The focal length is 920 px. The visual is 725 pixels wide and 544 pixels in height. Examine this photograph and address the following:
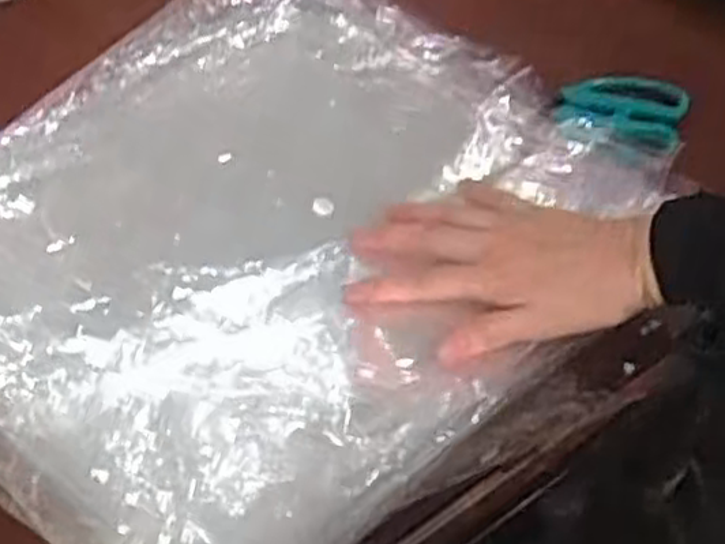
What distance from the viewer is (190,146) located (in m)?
0.59

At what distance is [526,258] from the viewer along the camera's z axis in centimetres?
52.2

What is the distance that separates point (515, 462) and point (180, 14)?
41.9 centimetres

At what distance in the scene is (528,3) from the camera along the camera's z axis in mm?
948

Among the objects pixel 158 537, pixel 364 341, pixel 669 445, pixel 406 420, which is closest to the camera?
pixel 158 537

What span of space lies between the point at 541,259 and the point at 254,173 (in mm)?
193

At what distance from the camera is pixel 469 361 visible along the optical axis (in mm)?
516

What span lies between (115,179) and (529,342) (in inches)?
10.45

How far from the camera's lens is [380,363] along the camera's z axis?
1.651 ft

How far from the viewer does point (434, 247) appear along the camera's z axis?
550 millimetres

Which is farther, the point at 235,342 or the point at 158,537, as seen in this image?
the point at 235,342

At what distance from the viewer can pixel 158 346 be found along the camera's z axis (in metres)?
0.49

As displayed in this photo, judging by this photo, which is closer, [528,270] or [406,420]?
[406,420]

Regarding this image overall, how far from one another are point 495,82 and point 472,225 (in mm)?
128

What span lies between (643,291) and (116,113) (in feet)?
1.08

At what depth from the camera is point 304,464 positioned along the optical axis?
436mm

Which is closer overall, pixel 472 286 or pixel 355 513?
pixel 355 513

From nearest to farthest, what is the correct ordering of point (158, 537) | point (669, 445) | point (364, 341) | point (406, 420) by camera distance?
point (158, 537) → point (406, 420) → point (364, 341) → point (669, 445)

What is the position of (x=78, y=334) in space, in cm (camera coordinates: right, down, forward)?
(-15.3, 3.4, 48.4)

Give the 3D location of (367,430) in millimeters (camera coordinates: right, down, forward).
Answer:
(2, 78, 453)

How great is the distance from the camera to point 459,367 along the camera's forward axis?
51.4cm

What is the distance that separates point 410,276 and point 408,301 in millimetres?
17

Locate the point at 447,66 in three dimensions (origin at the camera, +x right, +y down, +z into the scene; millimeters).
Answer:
(57, -140, 649)
